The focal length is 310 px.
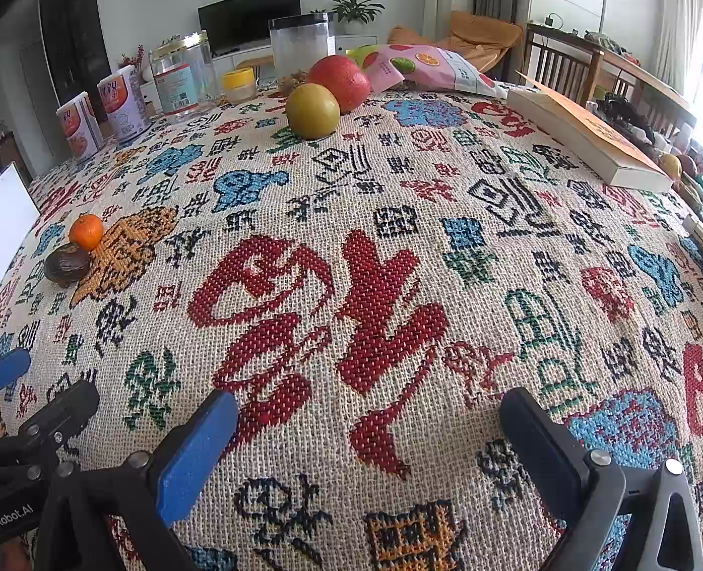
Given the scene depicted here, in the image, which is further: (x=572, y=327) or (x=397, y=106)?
(x=397, y=106)

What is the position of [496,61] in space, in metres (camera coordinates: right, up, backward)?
(0.862, 1.402, -1.385)

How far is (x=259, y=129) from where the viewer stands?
0.926ft

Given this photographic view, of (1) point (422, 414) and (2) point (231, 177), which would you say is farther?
(2) point (231, 177)

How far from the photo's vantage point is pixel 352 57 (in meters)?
0.36

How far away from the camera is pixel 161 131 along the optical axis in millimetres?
339

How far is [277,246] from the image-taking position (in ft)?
0.53

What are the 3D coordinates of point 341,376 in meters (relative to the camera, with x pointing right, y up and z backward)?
(-0.004, -0.035, -0.116)

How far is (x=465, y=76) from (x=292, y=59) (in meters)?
0.23

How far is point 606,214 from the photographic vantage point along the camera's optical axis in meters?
0.18

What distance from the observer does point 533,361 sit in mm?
112

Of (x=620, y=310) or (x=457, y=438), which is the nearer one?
(x=457, y=438)

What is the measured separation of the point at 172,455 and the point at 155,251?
0.14m

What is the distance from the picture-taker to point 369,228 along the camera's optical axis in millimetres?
167

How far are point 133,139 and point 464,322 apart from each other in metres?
0.51

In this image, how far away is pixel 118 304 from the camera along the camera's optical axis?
0.481 feet

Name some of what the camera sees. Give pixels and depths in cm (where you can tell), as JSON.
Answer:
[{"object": "book", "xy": [588, 137], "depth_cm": 21.4}, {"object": "red round fruit", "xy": [337, 83], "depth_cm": 25.0}, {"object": "snack bag", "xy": [427, 69], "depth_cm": 31.0}, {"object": "dark fruit", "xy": [67, 266]}, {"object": "tangerine", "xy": [85, 230]}, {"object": "yellow-green round fruit", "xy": [313, 110], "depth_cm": 22.6}]

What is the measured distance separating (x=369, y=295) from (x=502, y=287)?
6.5 centimetres
